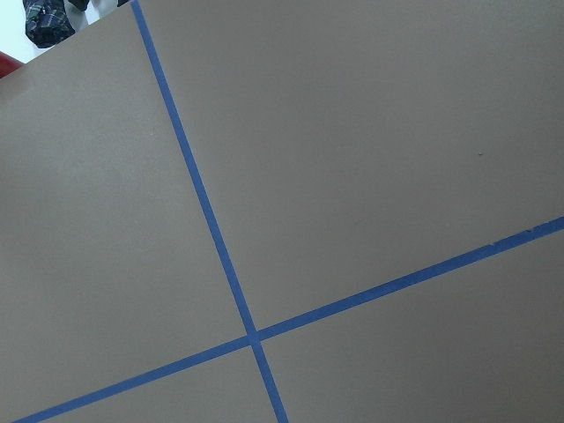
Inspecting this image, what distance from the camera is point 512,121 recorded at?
0.359m

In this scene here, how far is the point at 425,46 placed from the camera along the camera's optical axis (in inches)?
15.06

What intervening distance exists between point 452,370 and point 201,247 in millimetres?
262

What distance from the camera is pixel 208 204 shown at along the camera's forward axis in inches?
16.73

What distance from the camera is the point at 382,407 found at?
36.8cm

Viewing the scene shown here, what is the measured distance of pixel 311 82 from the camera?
0.408 m

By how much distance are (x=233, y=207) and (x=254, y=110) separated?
0.102 m

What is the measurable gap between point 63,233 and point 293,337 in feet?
0.947

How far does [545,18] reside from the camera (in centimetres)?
35.8

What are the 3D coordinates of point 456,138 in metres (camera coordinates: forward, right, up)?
(0.369, 0.157, 0.068)

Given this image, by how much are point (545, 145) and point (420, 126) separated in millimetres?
104

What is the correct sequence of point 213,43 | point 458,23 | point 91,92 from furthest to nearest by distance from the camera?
1. point 91,92
2. point 213,43
3. point 458,23

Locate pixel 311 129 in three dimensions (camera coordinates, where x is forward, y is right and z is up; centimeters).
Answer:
(40.4, 2.9, 8.3)

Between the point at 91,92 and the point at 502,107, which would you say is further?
the point at 91,92

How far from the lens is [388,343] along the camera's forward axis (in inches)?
14.60

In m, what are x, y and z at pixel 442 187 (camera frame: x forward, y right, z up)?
(0.369, 0.144, 0.024)

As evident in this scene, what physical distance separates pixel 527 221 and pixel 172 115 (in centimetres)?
36.0

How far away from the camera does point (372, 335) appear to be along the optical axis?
0.375 m

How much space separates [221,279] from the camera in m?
0.415

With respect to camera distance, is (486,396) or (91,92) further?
(91,92)

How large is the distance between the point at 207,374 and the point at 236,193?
184 millimetres

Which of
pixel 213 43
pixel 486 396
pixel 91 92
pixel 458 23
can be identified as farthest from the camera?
pixel 91 92

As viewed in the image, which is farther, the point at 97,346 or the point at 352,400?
the point at 97,346
